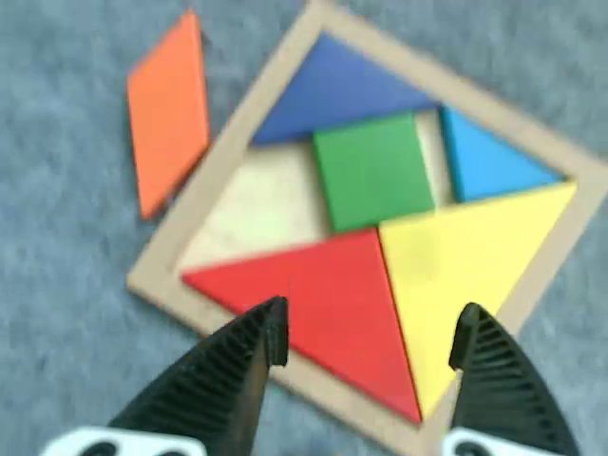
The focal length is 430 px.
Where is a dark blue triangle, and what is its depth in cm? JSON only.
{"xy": [338, 85], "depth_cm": 14.7}
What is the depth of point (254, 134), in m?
0.148
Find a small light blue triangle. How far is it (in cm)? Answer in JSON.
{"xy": [484, 161], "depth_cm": 14.6}
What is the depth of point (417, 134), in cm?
14.6
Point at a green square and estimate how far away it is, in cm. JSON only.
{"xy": [374, 171], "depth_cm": 14.5}
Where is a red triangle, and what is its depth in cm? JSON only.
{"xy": [314, 294], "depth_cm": 14.5}
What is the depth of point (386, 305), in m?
0.144
